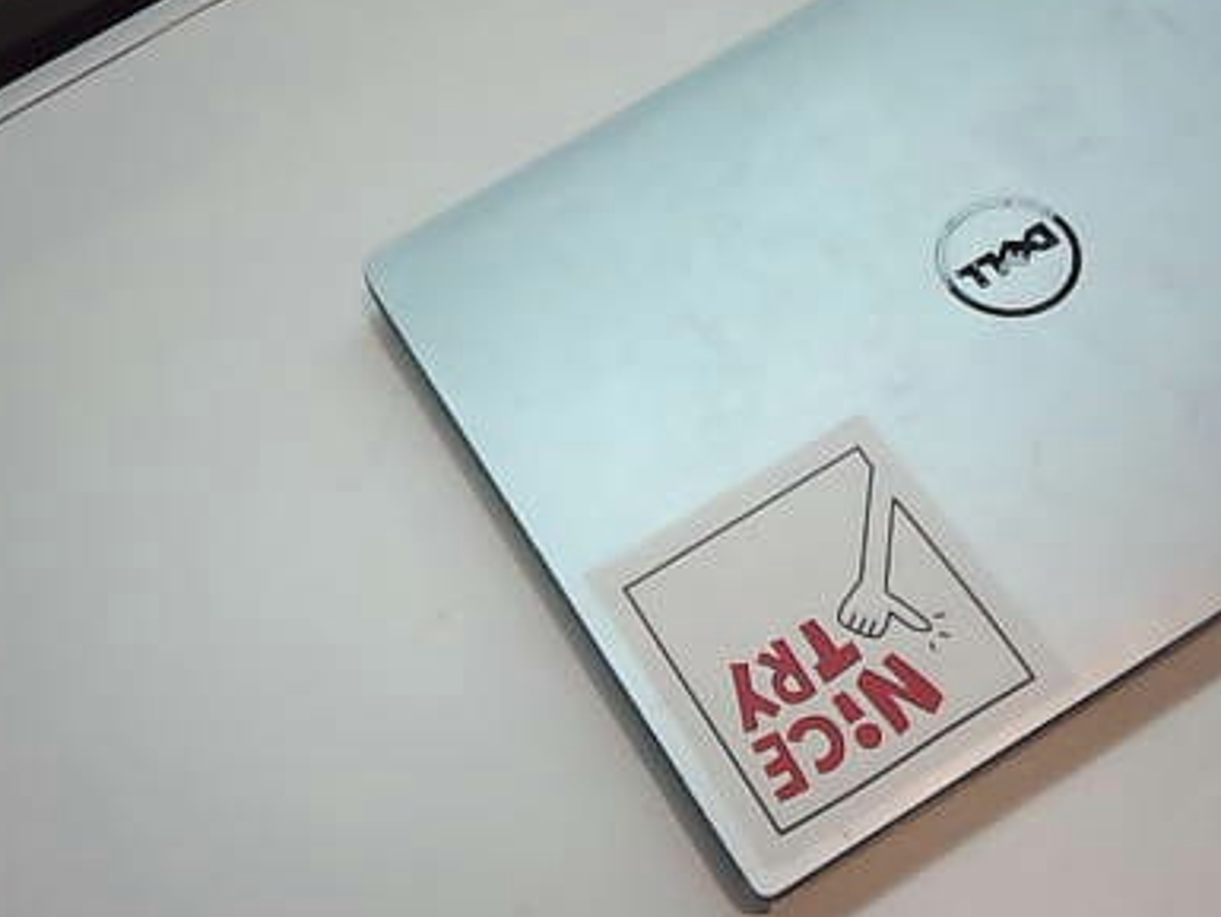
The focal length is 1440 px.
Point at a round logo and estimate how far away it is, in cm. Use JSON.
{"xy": [1000, 255], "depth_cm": 42.1}
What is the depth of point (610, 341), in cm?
42.7
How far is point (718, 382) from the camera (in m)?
0.416
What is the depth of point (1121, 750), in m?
0.373
